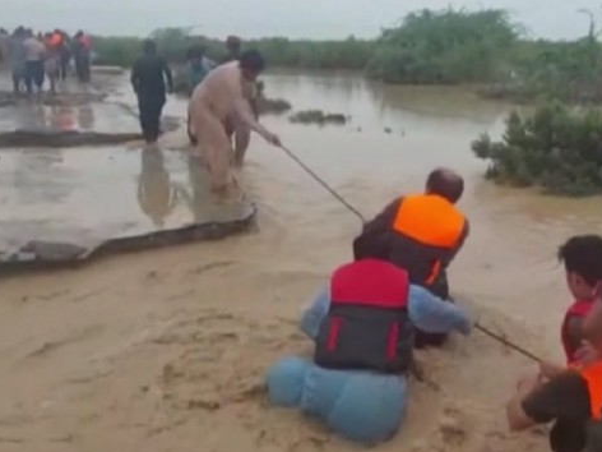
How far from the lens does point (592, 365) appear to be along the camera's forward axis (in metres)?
3.22

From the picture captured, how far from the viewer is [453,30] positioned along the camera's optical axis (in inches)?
1514

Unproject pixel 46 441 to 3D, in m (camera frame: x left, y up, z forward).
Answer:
(1.08, -0.91, 3.99)

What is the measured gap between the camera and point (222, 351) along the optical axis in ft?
16.0

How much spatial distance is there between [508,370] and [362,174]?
718 centimetres

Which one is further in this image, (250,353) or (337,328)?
(250,353)

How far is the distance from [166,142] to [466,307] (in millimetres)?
8497

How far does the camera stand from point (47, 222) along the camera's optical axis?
7373 millimetres

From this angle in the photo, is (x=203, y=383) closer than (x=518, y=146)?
Yes

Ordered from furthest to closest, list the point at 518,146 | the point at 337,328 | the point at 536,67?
the point at 536,67
the point at 518,146
the point at 337,328

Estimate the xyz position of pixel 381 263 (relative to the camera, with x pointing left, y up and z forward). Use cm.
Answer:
(-33, -16, 394)

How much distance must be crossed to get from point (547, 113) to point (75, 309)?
25.2 ft

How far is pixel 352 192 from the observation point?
10552 mm

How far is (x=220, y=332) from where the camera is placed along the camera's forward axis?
5.18 m

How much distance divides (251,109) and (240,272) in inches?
131

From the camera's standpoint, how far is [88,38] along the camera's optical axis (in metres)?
29.6

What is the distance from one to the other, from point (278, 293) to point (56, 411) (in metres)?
2.27

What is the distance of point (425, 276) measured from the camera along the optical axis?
15.7 ft

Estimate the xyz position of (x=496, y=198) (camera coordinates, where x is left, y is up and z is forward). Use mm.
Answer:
(-2170, 304, 10590)

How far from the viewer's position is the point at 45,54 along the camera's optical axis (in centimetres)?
2247

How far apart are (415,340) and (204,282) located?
197 centimetres

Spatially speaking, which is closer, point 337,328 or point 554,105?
point 337,328

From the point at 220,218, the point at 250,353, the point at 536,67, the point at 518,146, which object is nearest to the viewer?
the point at 250,353
